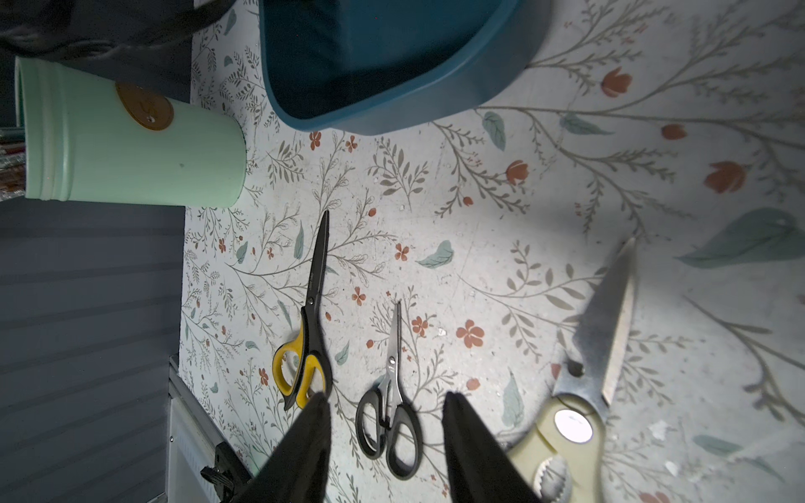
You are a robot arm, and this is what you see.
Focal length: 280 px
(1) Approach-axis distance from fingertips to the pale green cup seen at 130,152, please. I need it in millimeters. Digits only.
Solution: 187
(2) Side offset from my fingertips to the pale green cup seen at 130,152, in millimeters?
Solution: left 226
